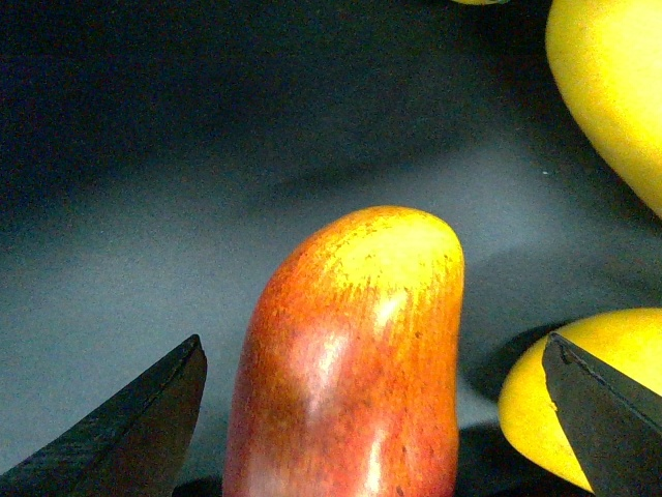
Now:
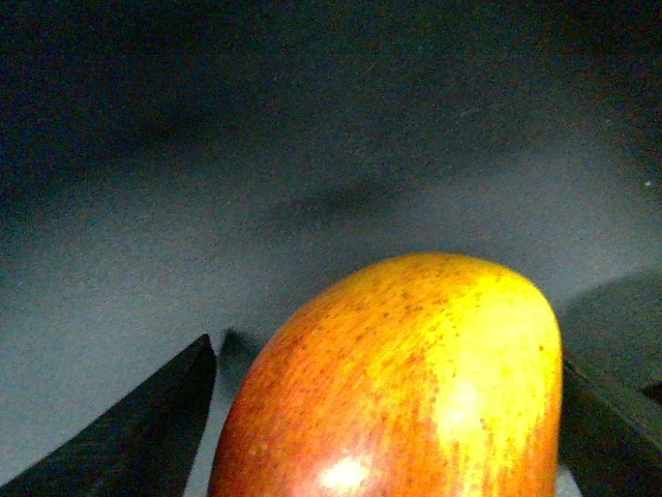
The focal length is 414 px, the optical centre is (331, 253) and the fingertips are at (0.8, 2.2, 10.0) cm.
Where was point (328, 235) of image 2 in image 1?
[322, 204]
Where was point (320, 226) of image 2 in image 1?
[316, 197]
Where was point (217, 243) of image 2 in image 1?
[239, 212]
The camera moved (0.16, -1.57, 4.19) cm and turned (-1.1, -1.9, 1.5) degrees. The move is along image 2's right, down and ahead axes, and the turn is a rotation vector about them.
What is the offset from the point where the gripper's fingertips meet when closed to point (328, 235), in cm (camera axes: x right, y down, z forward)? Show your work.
In image 1: (322, 204)
Lens distortion: small
Without the rotation = (322, 204) rotated by (1.1, 1.9, -1.5) degrees = (334, 196)
Disparity in y = 196 - 235 = -39 px
Pixels from centre = 196 - 253 = -57 px
Depth = (focal length × move down - pixels from centre × move ahead) / disparity = (414 × (-1.57) - (-57) × 4.19) / (-39) = (-649.98 - (-238.83)) / (-39) = -411.15 / (-39) = 10.5 cm
Right of the camera = (x - centre x) × depth / focal length = (328 - 331) × 10.5 / 414 = -0.1 cm
Down from the camera = (y - centre y) × depth / focal length = (235 - 253) × 10.5 / 414 = -0.5 cm
Offset = (right, down, depth) - fingertips = (-0.1, -0.5, 10.5) - (0.8, 2.2, 10.0) = (-0.9, -2.7, 0.5) cm
Between the fingers? no
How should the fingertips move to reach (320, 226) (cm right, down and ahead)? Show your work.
In image 1: (316, 197)
Lens distortion: small
Without the rotation = (316, 197) rotated by (1.1, 1.9, -1.5) degrees = (328, 189)
Disparity in y = 189 - 226 = -37 px
Pixels from centre = 189 - 253 = -64 px
Depth = (focal length × move down - pixels from centre × move ahead) / disparity = (414 × (-1.57) - (-64) × 4.19) / (-37) = (-649.98 - (-268.16)) / (-37) = -381.82 / (-37) = 10.3 cm
Right of the camera = (x - centre x) × depth / focal length = (320 - 331) × 10.3 / 414 = -0.3 cm
Down from the camera = (y - centre y) × depth / focal length = (226 - 253) × 10.3 / 414 = -0.7 cm
Offset = (right, down, depth) - fingertips = (-0.3, -0.7, 10.3) - (0.8, 2.2, 10.0) = (-1.1, -2.9, 0.3) cm
Between the fingers? no
